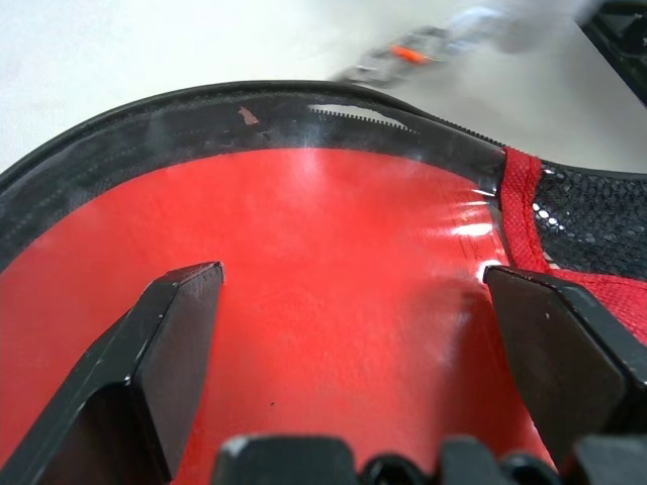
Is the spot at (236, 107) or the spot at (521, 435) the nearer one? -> the spot at (521, 435)
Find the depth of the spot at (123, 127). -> 4.7in
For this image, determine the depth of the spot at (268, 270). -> 4.3in
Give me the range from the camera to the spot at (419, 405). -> 3.7in
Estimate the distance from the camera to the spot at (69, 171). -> 4.4in
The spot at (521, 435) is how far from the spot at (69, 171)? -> 5.3in
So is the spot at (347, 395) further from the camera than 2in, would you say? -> yes
